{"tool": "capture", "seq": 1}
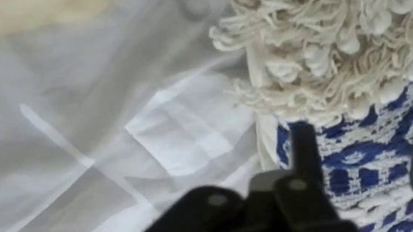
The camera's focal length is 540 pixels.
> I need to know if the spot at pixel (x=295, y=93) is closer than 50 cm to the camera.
yep
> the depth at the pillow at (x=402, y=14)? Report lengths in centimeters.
25.9
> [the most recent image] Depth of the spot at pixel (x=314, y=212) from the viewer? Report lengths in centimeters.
11.3
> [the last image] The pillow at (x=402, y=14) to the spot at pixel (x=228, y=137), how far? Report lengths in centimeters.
16.0
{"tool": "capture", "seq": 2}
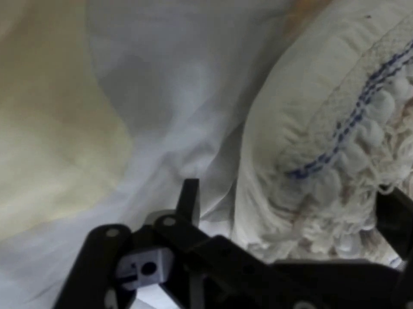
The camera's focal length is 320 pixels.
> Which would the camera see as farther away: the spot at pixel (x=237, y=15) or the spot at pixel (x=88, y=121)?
spot at pixel (x=237, y=15)
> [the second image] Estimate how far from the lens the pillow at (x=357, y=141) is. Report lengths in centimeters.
12.7
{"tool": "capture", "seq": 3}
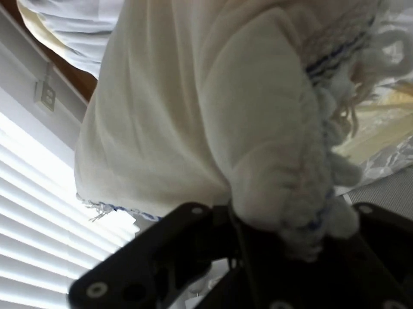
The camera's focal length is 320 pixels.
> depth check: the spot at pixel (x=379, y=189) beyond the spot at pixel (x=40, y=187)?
yep
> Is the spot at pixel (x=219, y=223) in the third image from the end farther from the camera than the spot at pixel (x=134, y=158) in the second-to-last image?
nope
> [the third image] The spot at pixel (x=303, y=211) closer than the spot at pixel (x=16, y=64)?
yep
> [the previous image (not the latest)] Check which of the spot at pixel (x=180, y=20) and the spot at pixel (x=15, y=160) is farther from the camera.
spot at pixel (x=180, y=20)
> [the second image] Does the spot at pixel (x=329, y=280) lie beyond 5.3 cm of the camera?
yep
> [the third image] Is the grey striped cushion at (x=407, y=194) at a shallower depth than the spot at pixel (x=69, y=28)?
nope
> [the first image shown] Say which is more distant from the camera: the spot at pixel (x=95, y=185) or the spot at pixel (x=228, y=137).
spot at pixel (x=228, y=137)
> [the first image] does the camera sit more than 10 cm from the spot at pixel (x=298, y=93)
yep
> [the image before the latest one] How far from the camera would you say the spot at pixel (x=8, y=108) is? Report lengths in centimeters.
11.5
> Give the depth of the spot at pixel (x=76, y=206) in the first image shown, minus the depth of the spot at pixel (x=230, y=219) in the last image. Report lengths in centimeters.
20.3
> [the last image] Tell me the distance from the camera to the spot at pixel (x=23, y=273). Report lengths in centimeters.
68.7
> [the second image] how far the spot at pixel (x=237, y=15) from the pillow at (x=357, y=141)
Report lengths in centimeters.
10.5
